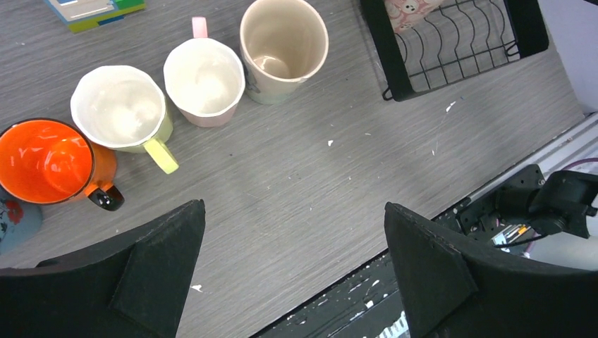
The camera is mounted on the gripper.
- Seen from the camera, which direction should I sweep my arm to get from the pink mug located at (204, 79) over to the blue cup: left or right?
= left
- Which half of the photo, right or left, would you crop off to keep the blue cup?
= right
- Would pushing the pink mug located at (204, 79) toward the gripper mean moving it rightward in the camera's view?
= yes
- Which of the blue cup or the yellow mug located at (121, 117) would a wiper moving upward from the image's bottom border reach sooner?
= the blue cup
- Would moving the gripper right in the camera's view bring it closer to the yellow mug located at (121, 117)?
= no
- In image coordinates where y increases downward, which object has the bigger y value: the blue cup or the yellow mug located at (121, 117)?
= the blue cup
